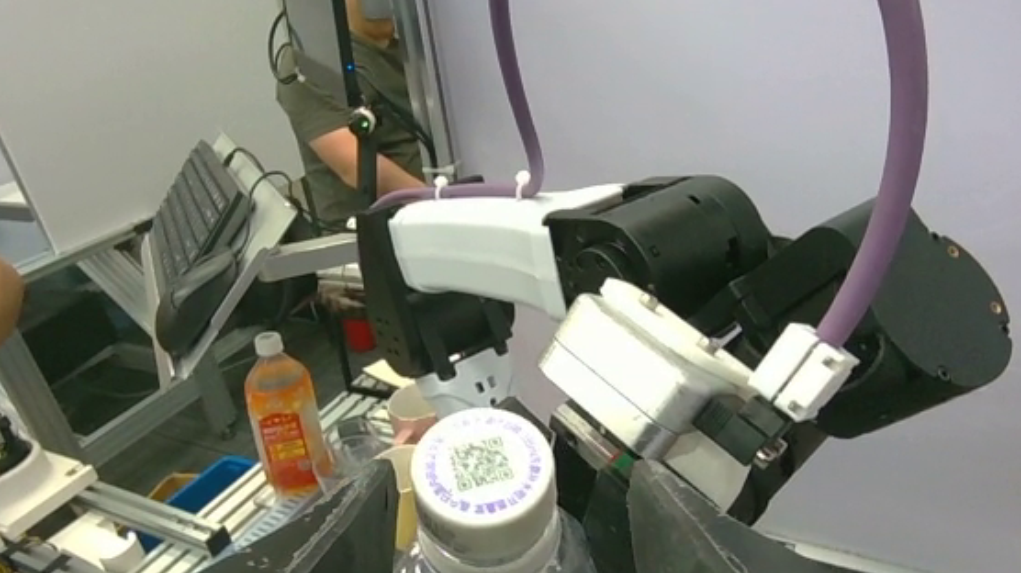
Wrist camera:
Pick the bigger one in real life: the bottle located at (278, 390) or the white cap located at (482, 467).
the bottle
What displacement of the bottle located at (278, 390), in camera-frame left/right, up/down and forward/back, would make it coincide with the white cap located at (482, 467)? (Unit: m)
right: 0.275m, down: 0.000m, back: 0.708m
